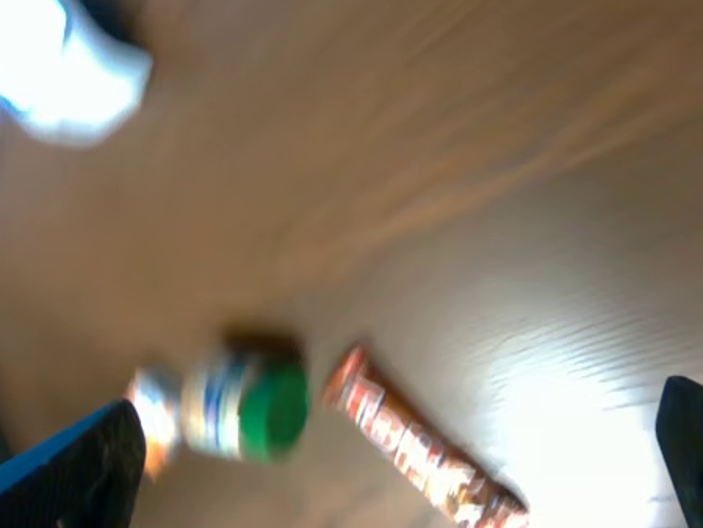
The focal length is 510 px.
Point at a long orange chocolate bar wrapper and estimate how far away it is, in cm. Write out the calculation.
Pixel: (445, 473)
Edges: (404, 474), (441, 436)
Apparent span = sqrt((441 - 404)^2 + (474 - 436)^2) = 53 px
True span: about 4.0 cm
Distance = focal length * true span / apparent span = 510 * 4.0 / 53 = 38.5 cm
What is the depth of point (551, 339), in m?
0.35
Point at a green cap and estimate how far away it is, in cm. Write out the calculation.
Pixel: (274, 408)
Edges: (274, 364), (274, 458)
Apparent span = 458 - 364 = 94 px
True span: about 7.2 cm
Distance = focal length * true span / apparent span = 510 * 7.2 / 94 = 39.1 cm
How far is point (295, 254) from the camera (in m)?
0.41
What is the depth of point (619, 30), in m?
0.30
